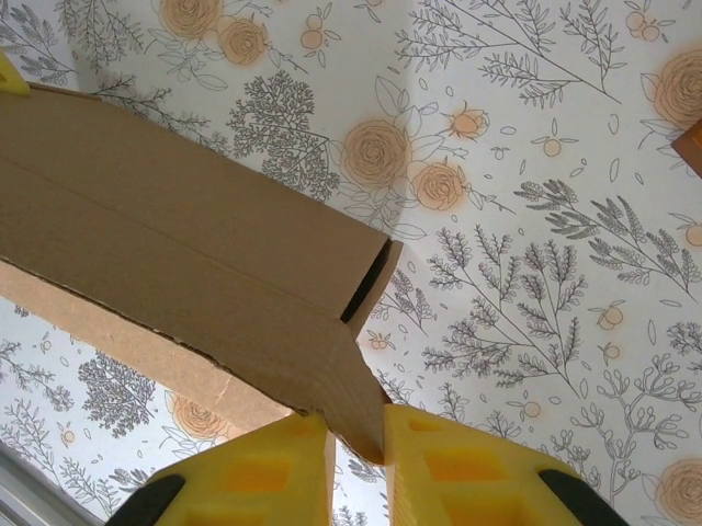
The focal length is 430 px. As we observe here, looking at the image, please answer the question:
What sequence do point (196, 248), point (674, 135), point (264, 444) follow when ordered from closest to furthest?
point (264, 444), point (196, 248), point (674, 135)

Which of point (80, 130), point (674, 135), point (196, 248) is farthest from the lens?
point (674, 135)

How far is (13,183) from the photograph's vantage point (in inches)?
4.96

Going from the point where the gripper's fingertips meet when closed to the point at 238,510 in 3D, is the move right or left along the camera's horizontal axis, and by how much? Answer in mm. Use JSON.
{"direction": "left", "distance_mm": 17}

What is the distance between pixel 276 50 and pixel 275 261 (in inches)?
6.36

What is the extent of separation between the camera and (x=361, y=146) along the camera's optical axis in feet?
0.82

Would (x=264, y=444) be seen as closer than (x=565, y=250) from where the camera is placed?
Yes

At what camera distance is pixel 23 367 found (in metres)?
0.29

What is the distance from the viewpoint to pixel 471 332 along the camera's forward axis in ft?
0.81

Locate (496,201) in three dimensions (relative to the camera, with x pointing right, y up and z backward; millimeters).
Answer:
(80, 35, -242)

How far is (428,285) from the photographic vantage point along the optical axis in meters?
0.25

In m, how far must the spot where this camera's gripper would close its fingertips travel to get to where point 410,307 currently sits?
0.16

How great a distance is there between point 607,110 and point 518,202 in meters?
0.07

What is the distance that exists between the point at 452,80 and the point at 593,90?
0.08 m

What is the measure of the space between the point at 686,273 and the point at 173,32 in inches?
12.98

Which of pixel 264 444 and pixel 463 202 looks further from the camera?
pixel 463 202

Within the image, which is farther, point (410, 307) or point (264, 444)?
point (410, 307)

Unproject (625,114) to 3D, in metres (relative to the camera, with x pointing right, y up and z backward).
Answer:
(0.147, 0.080, -0.229)

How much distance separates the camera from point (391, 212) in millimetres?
250

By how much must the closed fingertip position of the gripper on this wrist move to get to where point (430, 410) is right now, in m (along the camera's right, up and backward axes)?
(0.044, -0.052, -0.160)

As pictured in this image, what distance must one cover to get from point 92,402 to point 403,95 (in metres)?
0.28

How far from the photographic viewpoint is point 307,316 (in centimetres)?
12.9

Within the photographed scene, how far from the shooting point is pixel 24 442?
296 mm

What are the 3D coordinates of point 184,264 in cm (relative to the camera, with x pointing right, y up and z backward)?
(-5.1, -0.1, -12.8)

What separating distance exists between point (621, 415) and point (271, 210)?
0.22 meters

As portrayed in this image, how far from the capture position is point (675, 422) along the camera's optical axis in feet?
0.77

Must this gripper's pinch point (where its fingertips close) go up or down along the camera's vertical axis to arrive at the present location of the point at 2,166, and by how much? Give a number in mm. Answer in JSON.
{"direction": "up", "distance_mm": 66}
